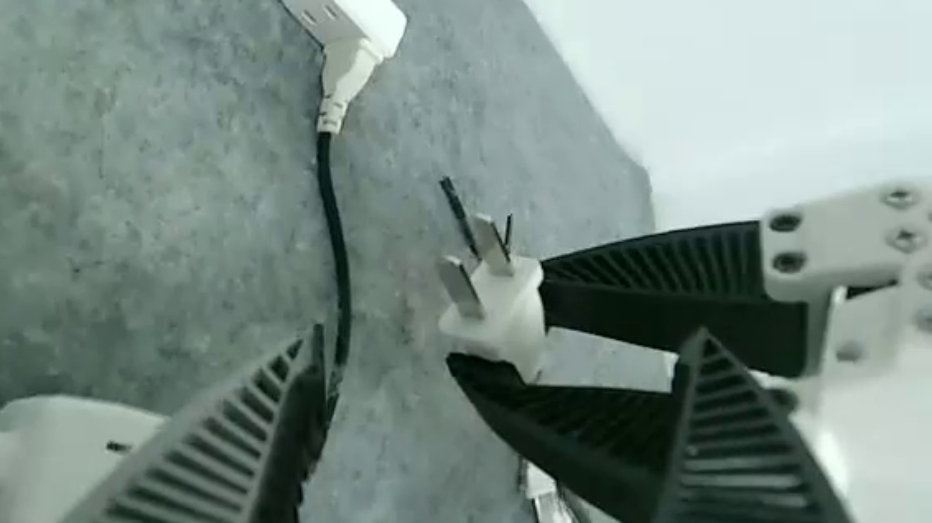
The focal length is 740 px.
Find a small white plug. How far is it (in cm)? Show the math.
Location: (494, 313)
Edge pixels: (467, 347), (535, 259)
Size in pixels = √((535 - 467)² + (347 - 259)²) = 111 px
Physical size ≈ 2.4 cm
Distance = focal length × physical size / size in pixels = 740 × 2.4 / 111 = 16.0 cm
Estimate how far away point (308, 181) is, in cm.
26.4
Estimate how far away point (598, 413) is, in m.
0.135
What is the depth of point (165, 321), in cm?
19.9
